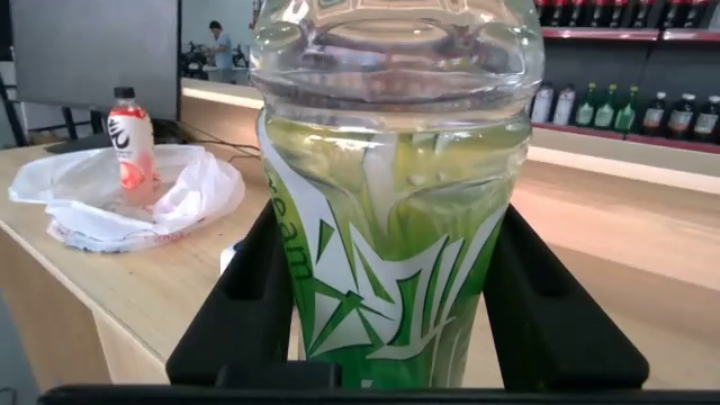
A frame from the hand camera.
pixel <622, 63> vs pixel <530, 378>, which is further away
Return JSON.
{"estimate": "pixel <622, 63>"}
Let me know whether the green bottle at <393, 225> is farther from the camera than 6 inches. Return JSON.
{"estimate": false}
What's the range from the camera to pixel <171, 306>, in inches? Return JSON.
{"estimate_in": 16.9}
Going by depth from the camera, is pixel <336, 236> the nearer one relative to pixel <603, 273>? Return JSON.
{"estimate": true}
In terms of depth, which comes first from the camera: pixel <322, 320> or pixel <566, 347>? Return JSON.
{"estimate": "pixel <566, 347>"}
